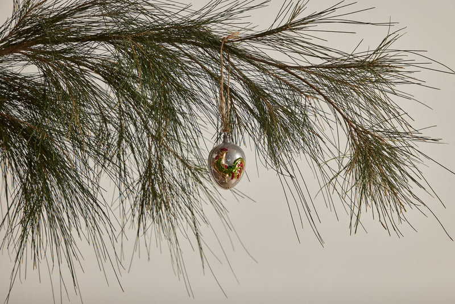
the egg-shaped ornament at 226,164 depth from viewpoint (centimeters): 94.9
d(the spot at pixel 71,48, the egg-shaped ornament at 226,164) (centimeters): 23.9
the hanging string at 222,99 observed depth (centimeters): 91.9
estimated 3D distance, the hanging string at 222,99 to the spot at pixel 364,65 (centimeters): 17.9
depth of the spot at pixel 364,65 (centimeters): 96.1
